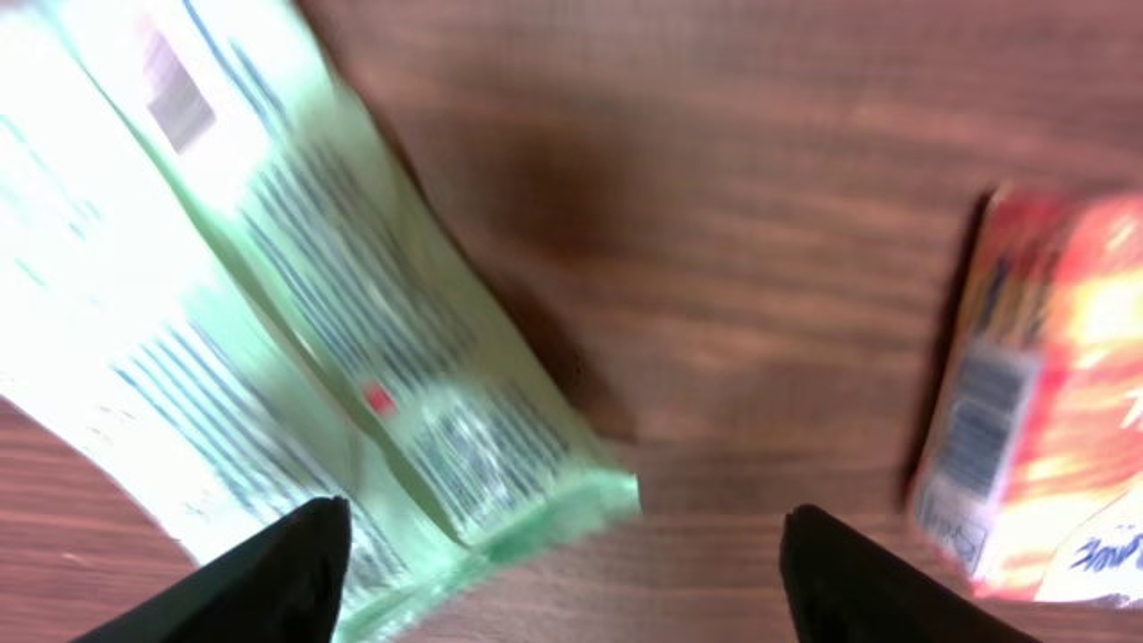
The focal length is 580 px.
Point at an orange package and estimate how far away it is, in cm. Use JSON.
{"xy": [1029, 479], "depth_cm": 10.5}
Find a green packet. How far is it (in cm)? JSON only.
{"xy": [259, 324], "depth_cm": 11.6}
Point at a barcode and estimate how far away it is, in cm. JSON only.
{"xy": [181, 109], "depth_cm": 10.5}
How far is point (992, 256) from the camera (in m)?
0.107
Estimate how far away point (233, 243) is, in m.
0.112
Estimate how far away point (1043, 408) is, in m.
0.101
